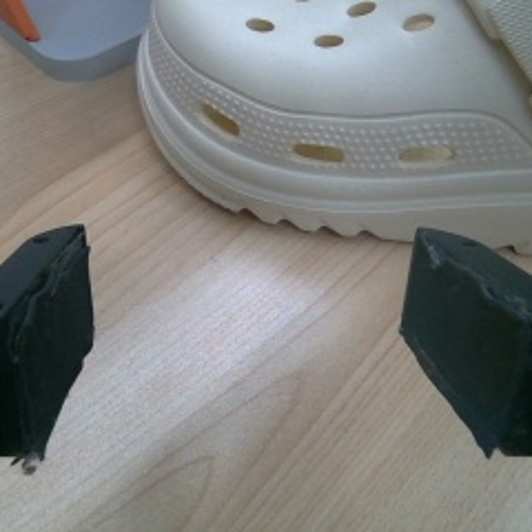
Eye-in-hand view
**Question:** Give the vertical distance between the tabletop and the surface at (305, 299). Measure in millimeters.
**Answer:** ~0mm

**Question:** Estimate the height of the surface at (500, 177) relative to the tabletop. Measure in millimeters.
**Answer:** ~35mm

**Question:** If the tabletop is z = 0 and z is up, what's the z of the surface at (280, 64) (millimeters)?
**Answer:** ~58mm

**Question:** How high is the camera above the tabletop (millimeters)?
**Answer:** ~153mm

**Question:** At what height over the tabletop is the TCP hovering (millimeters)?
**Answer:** ~67mm

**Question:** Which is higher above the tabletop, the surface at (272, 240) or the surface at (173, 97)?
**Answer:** the surface at (173, 97)

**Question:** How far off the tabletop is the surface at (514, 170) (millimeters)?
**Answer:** ~39mm

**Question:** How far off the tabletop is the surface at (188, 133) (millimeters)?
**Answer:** ~27mm

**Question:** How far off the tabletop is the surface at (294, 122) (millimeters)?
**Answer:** ~44mm

